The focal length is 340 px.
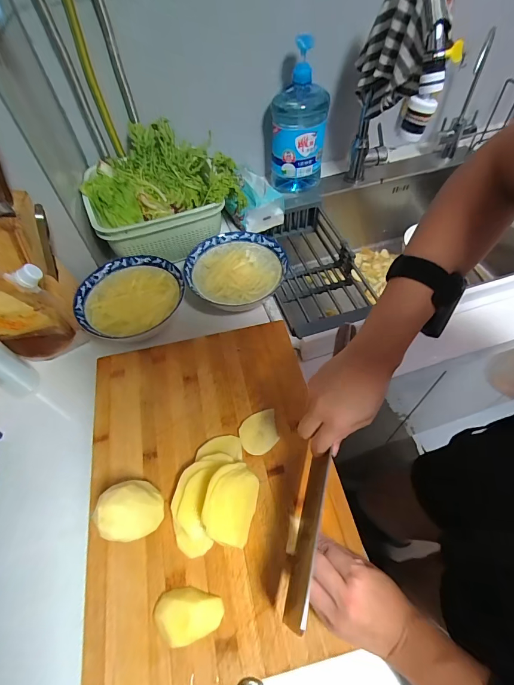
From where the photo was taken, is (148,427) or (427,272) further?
(148,427)

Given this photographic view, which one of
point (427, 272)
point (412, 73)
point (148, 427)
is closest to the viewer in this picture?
point (427, 272)

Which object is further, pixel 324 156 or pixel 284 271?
pixel 324 156

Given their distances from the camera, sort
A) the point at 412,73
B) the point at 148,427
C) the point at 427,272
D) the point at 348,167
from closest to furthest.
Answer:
the point at 427,272, the point at 148,427, the point at 412,73, the point at 348,167

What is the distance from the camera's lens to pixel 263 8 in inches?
25.32

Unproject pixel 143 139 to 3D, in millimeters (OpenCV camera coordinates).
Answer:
(-208, -370, 625)

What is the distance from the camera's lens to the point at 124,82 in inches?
23.81

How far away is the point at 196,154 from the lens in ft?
2.151

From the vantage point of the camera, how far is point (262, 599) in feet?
1.183

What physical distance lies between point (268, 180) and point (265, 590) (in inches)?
32.57

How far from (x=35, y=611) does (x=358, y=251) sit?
95.5 centimetres

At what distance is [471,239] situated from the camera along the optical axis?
308 mm

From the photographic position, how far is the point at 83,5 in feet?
1.670

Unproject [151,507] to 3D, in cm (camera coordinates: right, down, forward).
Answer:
(-11.2, 17.5, 36.5)

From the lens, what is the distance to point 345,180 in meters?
0.827

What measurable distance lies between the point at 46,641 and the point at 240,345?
42.1 centimetres

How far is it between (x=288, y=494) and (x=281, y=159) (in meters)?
0.653

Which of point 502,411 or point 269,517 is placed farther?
point 502,411

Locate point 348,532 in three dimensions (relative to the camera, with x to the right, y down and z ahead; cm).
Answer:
(10.4, 21.8, 39.1)

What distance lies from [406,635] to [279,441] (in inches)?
8.79

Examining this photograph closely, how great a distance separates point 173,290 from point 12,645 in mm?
484

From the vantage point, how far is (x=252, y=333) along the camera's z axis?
0.557 meters

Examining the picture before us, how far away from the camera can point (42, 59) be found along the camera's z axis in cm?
54.8
